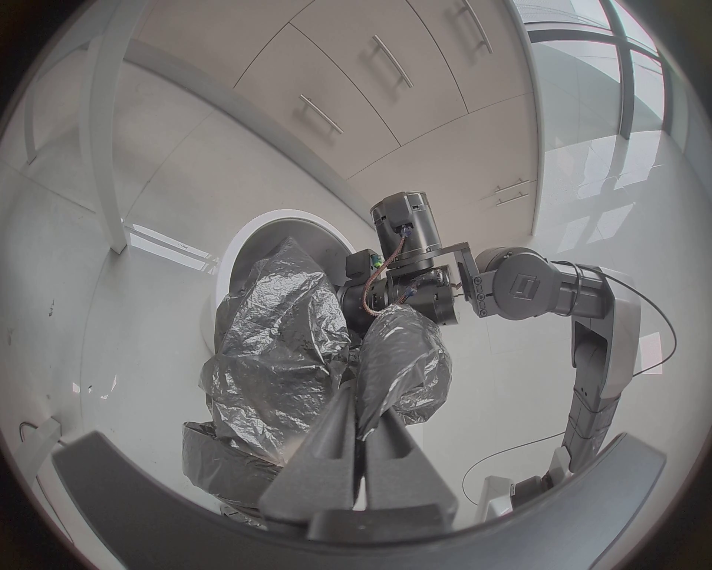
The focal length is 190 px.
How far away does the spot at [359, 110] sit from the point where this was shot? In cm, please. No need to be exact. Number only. 40
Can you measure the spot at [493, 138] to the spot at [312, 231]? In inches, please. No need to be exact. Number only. 25
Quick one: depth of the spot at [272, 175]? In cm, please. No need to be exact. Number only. 51
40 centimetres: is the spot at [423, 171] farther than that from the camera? yes
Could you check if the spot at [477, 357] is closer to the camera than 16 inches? no
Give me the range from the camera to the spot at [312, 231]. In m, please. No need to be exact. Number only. 0.27
